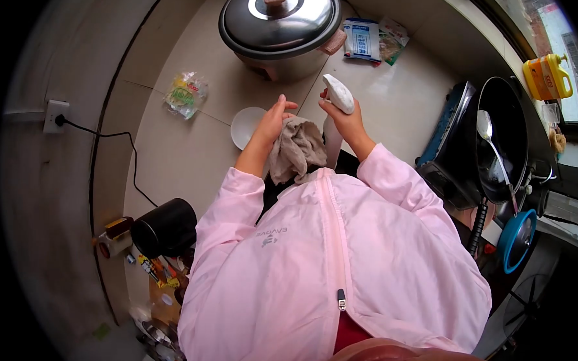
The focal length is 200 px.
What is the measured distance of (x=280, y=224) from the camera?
9.45 inches

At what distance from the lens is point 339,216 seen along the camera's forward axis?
0.778 feet

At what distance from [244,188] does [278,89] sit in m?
0.321

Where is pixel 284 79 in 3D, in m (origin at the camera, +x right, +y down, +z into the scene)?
(-0.015, -0.265, 0.473)

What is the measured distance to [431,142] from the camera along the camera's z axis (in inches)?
19.04

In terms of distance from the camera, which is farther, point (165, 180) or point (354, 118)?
point (165, 180)

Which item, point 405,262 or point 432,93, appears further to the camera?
point 432,93

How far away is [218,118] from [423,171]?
65.7cm

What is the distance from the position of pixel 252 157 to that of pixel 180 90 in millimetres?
437

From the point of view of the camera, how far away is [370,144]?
34.5cm

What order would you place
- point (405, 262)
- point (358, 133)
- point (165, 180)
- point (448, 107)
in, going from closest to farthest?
point (405, 262)
point (358, 133)
point (448, 107)
point (165, 180)

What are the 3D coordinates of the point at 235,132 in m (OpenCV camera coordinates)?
(-0.149, -0.131, 0.521)

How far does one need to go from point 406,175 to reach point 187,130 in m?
0.637

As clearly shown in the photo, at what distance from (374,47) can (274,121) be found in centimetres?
42.2

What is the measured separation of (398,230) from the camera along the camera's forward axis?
0.670 feet

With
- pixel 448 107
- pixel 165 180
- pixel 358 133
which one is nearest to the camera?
pixel 358 133

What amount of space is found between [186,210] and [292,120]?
0.508m

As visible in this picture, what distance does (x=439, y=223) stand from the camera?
25.1 centimetres

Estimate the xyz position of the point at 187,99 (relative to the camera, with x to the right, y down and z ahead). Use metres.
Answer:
(-0.333, -0.257, 0.543)

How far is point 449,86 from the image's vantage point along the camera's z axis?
1.498ft

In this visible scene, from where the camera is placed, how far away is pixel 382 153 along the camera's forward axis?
343 mm

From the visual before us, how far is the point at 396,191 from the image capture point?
313mm
